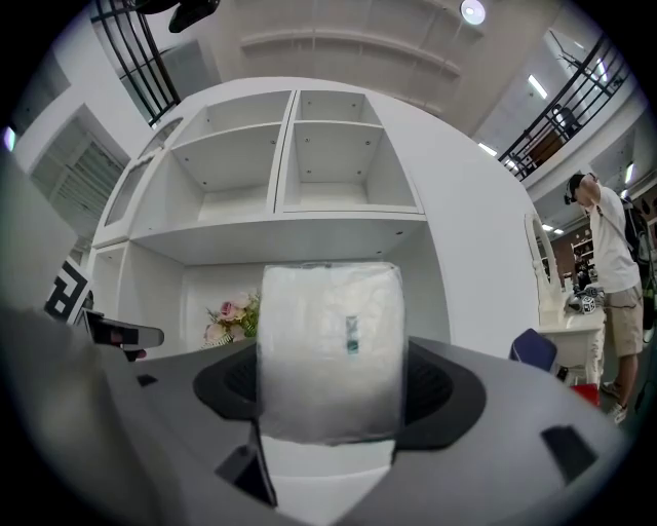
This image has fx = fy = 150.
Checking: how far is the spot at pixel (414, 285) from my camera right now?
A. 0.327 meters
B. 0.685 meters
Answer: A.
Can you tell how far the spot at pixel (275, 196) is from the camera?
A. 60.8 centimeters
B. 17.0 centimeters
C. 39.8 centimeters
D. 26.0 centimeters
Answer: D.
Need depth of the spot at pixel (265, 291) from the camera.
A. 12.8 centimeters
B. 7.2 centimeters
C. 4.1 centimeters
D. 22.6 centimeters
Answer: B.
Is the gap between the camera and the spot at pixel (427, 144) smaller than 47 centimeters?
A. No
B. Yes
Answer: A.
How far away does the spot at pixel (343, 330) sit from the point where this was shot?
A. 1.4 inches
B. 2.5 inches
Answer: B.
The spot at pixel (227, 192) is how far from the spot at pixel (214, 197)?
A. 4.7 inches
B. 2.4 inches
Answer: B.
